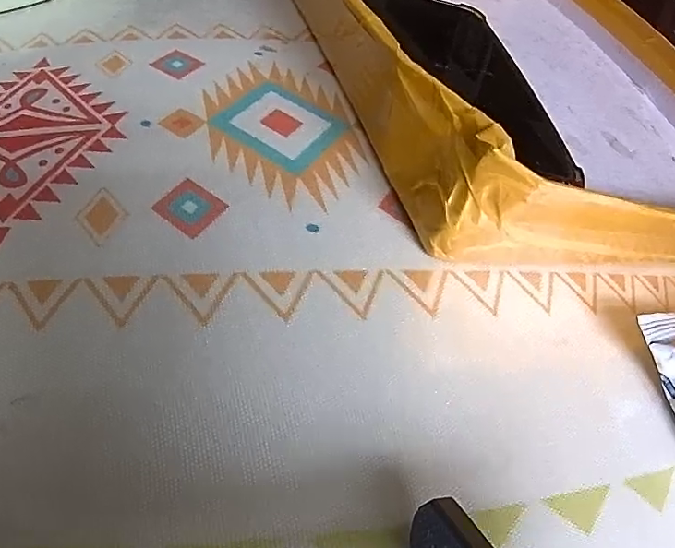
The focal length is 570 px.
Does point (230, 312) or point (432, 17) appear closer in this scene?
point (230, 312)

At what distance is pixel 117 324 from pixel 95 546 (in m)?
0.057

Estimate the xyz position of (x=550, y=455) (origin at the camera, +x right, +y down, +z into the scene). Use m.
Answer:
(0.060, 0.045, 0.140)

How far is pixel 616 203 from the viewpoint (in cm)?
14.6

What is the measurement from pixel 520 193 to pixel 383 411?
66 millimetres

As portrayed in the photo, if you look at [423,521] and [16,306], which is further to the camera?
[16,306]

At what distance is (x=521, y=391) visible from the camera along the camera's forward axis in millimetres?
151

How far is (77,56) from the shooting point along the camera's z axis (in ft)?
0.708

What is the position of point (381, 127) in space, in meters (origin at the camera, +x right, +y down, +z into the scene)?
(0.017, -0.049, 0.189)

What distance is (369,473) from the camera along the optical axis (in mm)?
124

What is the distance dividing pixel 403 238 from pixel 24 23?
0.213 meters

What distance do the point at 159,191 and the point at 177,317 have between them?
49 millimetres

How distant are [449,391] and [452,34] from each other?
7.39 inches

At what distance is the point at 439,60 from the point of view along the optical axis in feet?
0.771

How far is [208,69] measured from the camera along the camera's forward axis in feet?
0.727

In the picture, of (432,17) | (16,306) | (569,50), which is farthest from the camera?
(569,50)

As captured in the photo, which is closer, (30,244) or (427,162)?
(30,244)

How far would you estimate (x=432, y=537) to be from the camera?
103mm

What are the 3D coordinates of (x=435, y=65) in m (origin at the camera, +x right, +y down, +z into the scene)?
(0.046, -0.088, 0.230)

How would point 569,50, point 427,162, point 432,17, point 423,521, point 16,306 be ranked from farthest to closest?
point 569,50 → point 432,17 → point 427,162 → point 16,306 → point 423,521

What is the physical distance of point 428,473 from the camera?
12.8 cm

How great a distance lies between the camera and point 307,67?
23.7 cm

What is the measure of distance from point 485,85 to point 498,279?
0.098 meters
